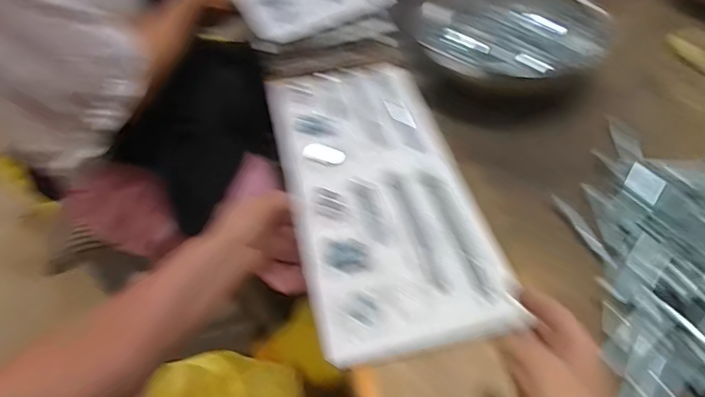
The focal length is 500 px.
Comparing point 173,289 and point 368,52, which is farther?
point 368,52

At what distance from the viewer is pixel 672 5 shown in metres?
0.849

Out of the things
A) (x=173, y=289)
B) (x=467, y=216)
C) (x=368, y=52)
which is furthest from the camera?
(x=368, y=52)

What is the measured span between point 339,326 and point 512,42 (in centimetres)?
53.6

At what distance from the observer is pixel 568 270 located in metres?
0.491

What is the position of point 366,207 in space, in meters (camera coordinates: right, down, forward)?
(0.016, 0.010, 0.564)

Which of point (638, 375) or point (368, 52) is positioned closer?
point (638, 375)

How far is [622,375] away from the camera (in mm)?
424

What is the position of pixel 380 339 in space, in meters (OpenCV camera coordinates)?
(0.026, 0.130, 0.463)

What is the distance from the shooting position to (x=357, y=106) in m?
0.709

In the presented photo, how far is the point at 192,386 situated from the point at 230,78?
20.58 inches

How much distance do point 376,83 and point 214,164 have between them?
33.1 cm

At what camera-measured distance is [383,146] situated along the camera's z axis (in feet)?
2.131

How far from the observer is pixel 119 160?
0.742 meters

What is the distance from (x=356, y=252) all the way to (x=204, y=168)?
451 millimetres

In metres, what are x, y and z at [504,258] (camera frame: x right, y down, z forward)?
(0.154, 0.061, 0.507)

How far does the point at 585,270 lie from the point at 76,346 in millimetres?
443

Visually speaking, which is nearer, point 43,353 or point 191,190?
point 43,353

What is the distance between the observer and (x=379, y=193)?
58.2 cm

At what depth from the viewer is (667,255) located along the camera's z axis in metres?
0.477

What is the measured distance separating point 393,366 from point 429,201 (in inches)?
7.86

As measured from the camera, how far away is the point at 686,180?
0.532 m

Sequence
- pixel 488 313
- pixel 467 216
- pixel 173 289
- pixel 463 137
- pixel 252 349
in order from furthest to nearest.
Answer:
pixel 252 349 → pixel 463 137 → pixel 467 216 → pixel 488 313 → pixel 173 289
